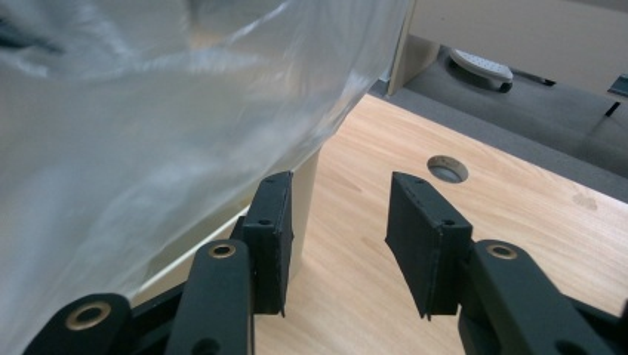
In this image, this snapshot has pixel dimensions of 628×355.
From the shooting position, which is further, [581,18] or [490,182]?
[581,18]

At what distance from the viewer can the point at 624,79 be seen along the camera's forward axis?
3.519 ft

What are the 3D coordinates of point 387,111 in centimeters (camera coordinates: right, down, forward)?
(10.9, -9.7, 47.4)

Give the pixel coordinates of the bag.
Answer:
(150, 133)

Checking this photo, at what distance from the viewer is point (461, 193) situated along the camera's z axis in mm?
365

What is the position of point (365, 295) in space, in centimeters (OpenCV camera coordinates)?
(4.4, 10.0, 27.1)

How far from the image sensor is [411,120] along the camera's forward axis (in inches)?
18.17

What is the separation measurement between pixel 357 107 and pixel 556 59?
1.117 metres

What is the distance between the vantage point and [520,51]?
4.002 feet

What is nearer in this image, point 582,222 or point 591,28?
point 582,222

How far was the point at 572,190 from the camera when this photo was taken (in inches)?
14.93

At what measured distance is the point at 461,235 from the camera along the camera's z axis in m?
0.071

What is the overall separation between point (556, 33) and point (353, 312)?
1339mm

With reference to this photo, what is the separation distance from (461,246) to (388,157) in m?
0.337

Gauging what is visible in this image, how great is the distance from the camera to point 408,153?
409 mm

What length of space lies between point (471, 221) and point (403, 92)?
1.469 metres

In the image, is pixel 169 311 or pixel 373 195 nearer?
pixel 169 311

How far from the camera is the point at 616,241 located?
329 mm
